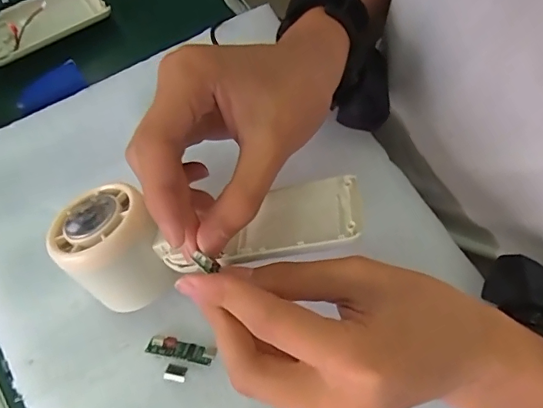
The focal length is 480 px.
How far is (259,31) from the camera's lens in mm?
394

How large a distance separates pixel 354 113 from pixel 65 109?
20.8 cm

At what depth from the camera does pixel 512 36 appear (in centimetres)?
22.3

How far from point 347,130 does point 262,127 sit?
0.107 m

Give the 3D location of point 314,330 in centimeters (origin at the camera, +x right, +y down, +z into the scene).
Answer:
(1.7, 5.0, 18.9)

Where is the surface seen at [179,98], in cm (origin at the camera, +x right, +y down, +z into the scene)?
(-4.1, -4.7, 21.1)

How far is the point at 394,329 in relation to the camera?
0.199 meters

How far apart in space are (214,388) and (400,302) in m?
0.131

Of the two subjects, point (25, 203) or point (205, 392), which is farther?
point (25, 203)

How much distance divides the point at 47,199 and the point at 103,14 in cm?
16.4

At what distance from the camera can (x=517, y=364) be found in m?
0.228

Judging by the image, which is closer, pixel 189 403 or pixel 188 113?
pixel 188 113

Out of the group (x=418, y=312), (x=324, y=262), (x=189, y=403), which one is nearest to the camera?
(x=418, y=312)

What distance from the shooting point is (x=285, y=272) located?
22.4 cm

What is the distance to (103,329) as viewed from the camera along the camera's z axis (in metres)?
0.290

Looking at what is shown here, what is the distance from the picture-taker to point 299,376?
19.5cm

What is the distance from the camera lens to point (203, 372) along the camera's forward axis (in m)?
0.277

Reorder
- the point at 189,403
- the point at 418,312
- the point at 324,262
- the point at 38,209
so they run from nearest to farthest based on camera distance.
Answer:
the point at 418,312 → the point at 324,262 → the point at 189,403 → the point at 38,209

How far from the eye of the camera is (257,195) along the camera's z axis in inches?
8.67

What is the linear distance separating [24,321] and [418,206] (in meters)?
0.273

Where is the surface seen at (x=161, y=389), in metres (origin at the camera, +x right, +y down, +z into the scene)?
(-0.063, 0.108, 0.275)

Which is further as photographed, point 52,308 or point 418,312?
point 52,308

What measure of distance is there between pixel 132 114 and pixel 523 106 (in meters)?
0.261
